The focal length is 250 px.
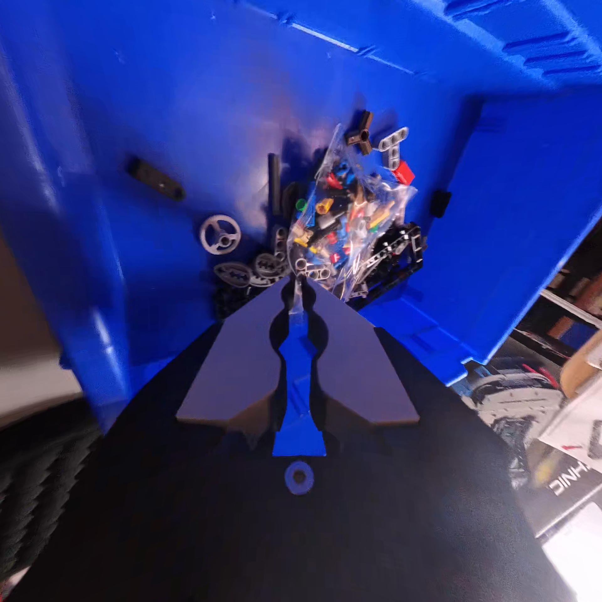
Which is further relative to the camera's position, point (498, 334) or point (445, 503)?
point (498, 334)

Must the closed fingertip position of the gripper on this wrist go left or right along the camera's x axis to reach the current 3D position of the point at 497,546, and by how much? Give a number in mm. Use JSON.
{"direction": "right", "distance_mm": 32}

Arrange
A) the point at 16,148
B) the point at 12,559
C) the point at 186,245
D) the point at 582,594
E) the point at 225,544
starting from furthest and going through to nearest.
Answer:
the point at 582,594, the point at 12,559, the point at 186,245, the point at 16,148, the point at 225,544

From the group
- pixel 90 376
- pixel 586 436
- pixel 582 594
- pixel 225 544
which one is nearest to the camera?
pixel 225 544

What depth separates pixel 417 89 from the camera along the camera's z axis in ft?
0.538

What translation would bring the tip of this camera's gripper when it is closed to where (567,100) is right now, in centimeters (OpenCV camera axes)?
(17.2, -11.5, 1.1)

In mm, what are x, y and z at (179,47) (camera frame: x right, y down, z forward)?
(-49, -102, 101)

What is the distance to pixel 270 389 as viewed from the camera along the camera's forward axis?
0.233ft

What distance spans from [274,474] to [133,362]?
0.153 meters

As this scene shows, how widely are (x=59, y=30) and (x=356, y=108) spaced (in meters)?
0.134

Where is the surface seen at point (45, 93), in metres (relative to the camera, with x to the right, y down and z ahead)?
(-0.090, -0.073, 0.089)

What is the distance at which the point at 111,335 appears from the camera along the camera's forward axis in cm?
10.4

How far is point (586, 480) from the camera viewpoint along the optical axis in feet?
1.273

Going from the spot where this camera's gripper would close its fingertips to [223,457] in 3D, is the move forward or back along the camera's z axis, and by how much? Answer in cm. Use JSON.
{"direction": "back", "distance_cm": 10.0}

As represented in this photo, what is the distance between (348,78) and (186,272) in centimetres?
14.3

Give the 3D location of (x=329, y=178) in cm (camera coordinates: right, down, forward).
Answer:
(1.6, -7.0, 14.5)

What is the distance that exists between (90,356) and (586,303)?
179.3 cm

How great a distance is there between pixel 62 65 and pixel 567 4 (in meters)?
0.177

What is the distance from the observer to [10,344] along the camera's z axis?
128 millimetres

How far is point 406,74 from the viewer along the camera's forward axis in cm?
15.5

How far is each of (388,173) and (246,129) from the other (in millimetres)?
110

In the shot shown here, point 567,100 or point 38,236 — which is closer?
point 38,236

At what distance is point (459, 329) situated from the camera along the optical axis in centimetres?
25.0

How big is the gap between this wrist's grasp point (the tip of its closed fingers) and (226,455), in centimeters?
10.9

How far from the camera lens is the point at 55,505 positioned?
0.174 meters

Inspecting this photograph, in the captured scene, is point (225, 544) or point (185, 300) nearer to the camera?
point (225, 544)

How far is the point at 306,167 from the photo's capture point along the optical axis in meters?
0.155
